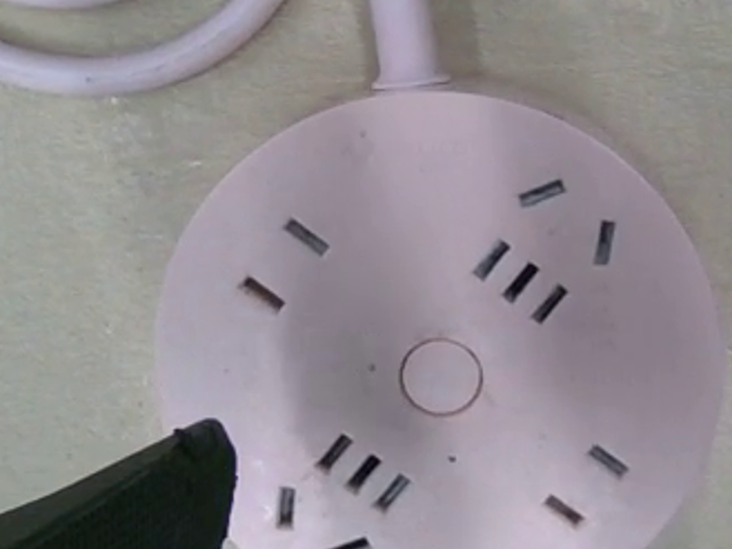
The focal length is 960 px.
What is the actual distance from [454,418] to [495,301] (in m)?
0.023

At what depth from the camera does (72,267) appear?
0.208m

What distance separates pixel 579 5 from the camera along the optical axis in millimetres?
177

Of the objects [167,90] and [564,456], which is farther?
[167,90]

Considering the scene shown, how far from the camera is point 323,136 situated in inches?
6.41

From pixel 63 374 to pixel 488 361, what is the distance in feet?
0.311

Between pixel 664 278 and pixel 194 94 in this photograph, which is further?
pixel 194 94

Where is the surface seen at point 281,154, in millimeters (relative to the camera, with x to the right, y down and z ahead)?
(-13, -20, 165)

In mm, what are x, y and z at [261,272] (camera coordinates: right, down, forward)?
(-17, 0, 170)

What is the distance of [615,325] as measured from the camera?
161mm

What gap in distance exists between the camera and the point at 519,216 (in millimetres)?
160

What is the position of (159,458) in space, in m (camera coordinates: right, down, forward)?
(-0.025, 0.024, 0.131)

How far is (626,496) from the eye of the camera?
0.552 ft

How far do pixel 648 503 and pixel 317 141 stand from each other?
0.087 metres

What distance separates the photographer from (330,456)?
6.94 inches

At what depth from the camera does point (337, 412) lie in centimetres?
17.4

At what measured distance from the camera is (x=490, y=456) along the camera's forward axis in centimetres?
17.1

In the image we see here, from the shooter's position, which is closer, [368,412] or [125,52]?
[368,412]

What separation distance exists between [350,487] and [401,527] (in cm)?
1.2
